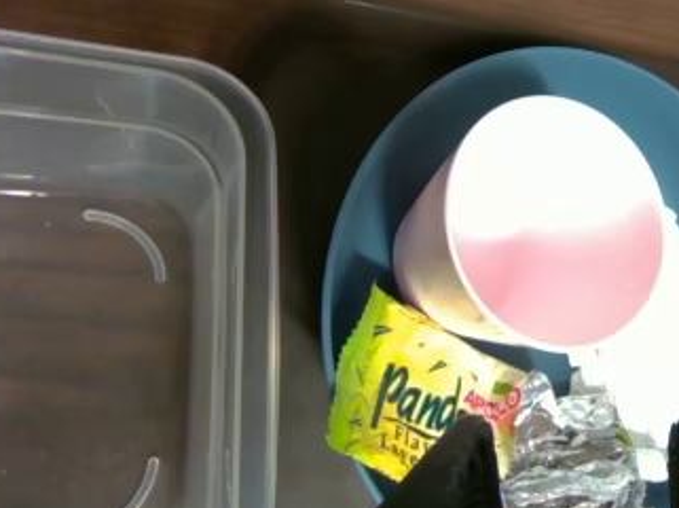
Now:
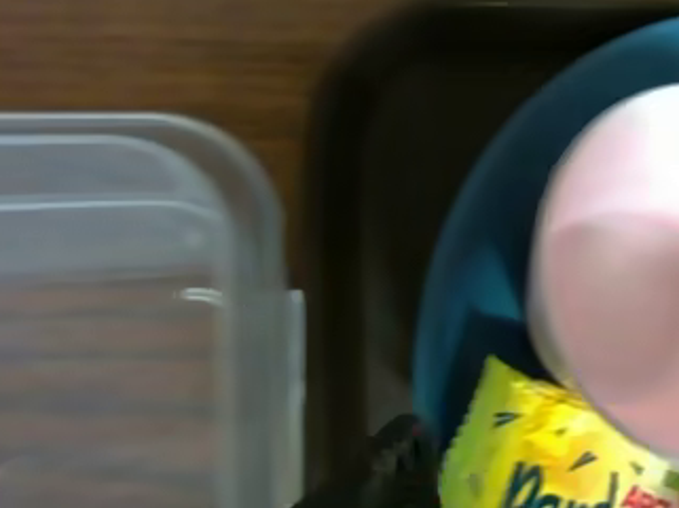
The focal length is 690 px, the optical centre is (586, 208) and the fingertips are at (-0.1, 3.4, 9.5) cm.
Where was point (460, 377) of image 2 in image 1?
[346, 297]
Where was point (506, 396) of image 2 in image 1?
[383, 314]
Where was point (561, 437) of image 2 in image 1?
[422, 348]
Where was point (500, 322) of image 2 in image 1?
[372, 261]
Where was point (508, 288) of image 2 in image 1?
[382, 236]
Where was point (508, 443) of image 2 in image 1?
[384, 348]
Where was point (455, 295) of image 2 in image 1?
[348, 239]
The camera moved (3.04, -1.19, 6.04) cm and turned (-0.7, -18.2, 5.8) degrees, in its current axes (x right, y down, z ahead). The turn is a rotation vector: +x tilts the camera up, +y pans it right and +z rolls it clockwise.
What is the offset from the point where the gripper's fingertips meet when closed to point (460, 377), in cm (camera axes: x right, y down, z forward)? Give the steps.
Match in image 1: (346, 297)
Lens distortion: small
With the camera's turn undone = (346, 297) rotated by (0.7, 18.2, -5.8) degrees = (583, 296)
Shift in x = 583 − 460 = 123 px
Pixels from centre = 583 − 586 = -3 px
Depth = (focal length × move right − pixels from centre × move ahead) / shift = (690 × 3.04 − (-3) × 6.04) / 123 = (2097.6 − (-18.12)) / 123 = 2115.72 / 123 = 17.2 cm
Right of the camera = (x − centre x) × depth / focal length = (460 − 586) × 17.2 / 690 = -3.1 cm
Down from the camera = (y − centre y) × depth / focal length = (377 − 208) × 17.2 / 690 = 4.2 cm
Offset = (right, down, depth) − fingertips = (-3.1, 4.2, 17.2) − (-0.1, 3.4, 9.5) = (-3.0, 0.8, 7.7) cm
Between the fingers? no
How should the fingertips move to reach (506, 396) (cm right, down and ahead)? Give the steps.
Match in image 1: (383, 314)
Lens distortion: small
With the camera's turn undone = (383, 314) rotated by (0.7, 18.2, -5.8) degrees = (618, 310)
Shift in x = 618 − 506 = 112 px
Pixels from centre = 618 − 586 = 32 px
Depth = (focal length × move right − pixels from centre × move ahead) / shift = (690 × 3.04 − 32 × 6.04) / 112 = (2097.6 − 193.28) / 112 = 1904.32 / 112 = 17.0 cm
Right of the camera = (x − centre x) × depth / focal length = (506 − 586) × 17.0 / 690 = -2.0 cm
Down from the camera = (y − centre y) × depth / focal length = (396 − 208) × 17.0 / 690 = 4.6 cm
Offset = (right, down, depth) − fingertips = (-2.0, 4.6, 17.0) − (-0.1, 3.4, 9.5) = (-1.9, 1.2, 7.5) cm
Between the fingers? no
